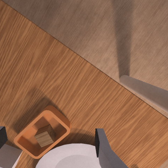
### Are the camera and the spot at (x=167, y=111) separated by more than 100 centimetres?
No

### Estimate the camera's range to the tray at (x=46, y=120). Roughly is fine. Write numbers in words.
Twenty-eight centimetres

### Judging from the image, how far is the block at (x=45, y=135) from the tray at (x=46, y=120)? Roughly is fine. Write numbers in words.
Four centimetres

